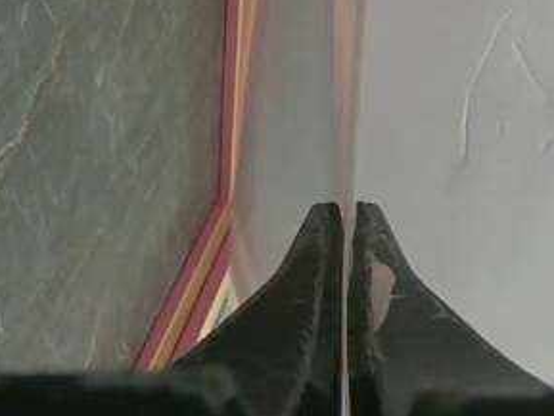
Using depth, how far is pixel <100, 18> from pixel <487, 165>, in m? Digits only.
0.331

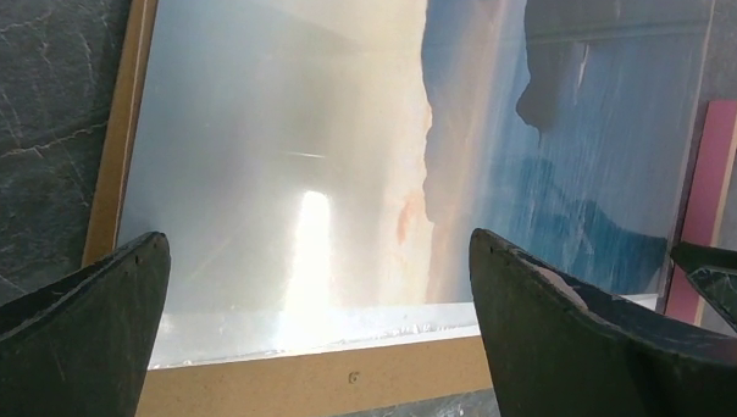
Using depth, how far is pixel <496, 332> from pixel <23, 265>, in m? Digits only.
0.121

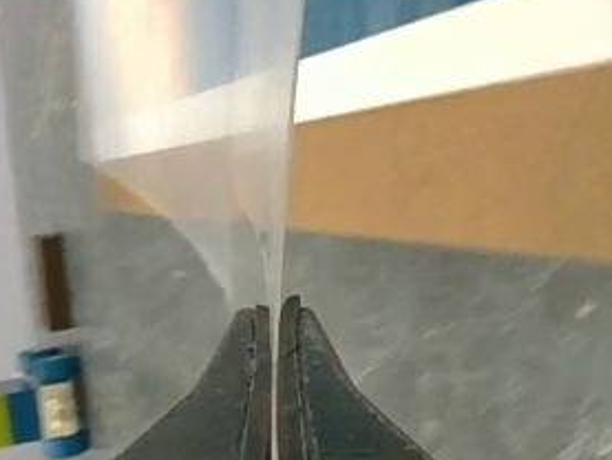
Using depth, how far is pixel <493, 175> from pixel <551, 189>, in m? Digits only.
0.017

